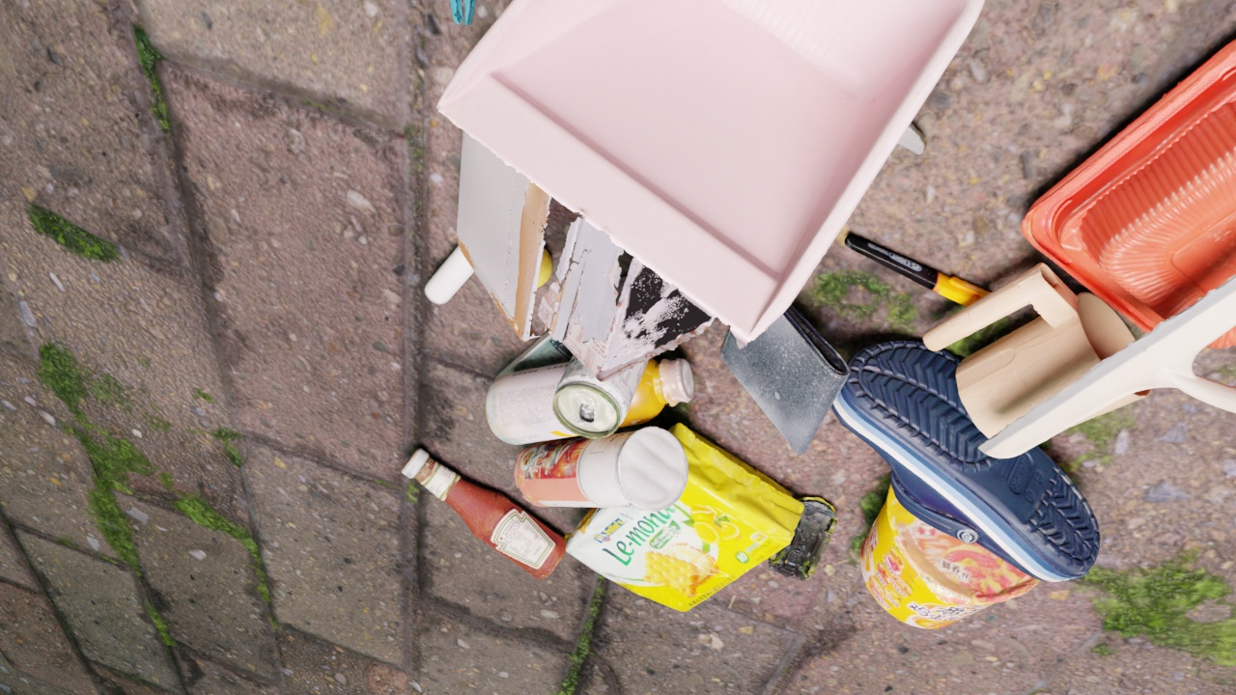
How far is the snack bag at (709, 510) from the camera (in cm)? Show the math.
Opposite edges: (566, 550), (803, 507)
Real size across the line of sight ≈ 24.7 cm
Size in the image = √((803 - 566)² + (550 - 507)²) = 241 px
Focal length ≈ 890 px
Distance = focal length · real size / size in the image = 890 · 24.7 / 241 = 91.2 cm
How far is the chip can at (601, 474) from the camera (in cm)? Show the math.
Opposite edges: (514, 468), (688, 468)
Real size across the line of sight ≈ 16.4 cm
Size in the image = 688 - 514 = 174 px
Distance = focal length · real size / size in the image = 890 · 16.4 / 174 = 83.9 cm
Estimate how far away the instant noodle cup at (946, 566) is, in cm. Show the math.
Opposite edges: (888, 490), (1037, 583)
Real size across the line of sight ≈ 15.5 cm
Size in the image = √((1037 - 888)² + (583 - 490)²) = 176 px
Distance = focal length · real size / size in the image = 890 · 15.5 / 176 = 78.4 cm
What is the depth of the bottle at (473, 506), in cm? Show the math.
Opposite edges: (408, 459), (559, 562)
Real size across the line of sight ≈ 20.8 cm
Size in the image = √((559 - 408)² + (562 - 459)²) = 183 px
Distance = focal length · real size / size in the image = 890 · 20.8 / 183 = 101.2 cm
